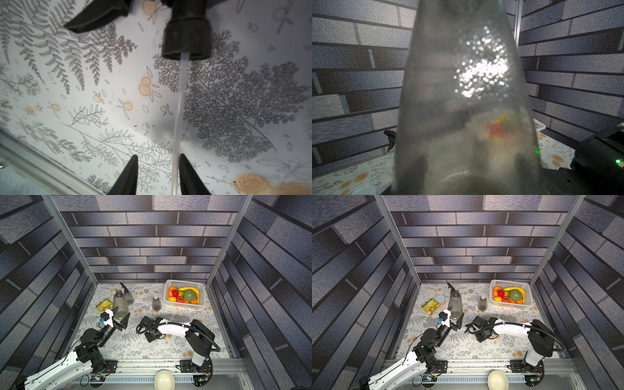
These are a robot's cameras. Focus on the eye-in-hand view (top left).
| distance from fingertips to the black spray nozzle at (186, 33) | 9.3 cm. |
